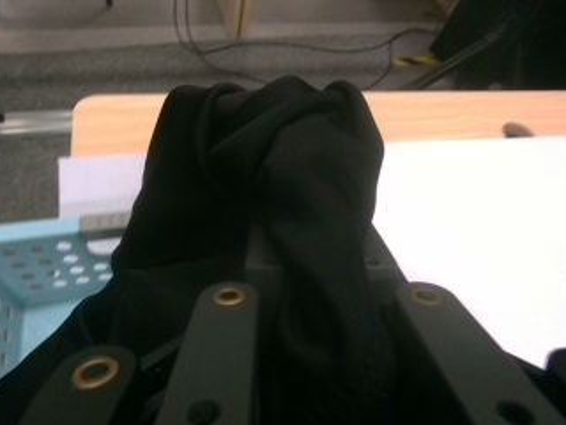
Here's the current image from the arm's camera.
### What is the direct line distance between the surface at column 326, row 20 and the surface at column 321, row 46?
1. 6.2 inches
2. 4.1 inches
1

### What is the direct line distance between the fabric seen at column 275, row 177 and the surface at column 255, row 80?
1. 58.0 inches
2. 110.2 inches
1

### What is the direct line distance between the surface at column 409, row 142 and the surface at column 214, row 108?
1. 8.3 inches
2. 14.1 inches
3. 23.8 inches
2

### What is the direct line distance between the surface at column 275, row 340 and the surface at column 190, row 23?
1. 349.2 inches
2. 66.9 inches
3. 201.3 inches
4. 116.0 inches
2

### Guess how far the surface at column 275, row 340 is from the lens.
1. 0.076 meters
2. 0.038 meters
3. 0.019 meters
1

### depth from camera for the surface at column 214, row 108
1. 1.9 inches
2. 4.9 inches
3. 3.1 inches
2

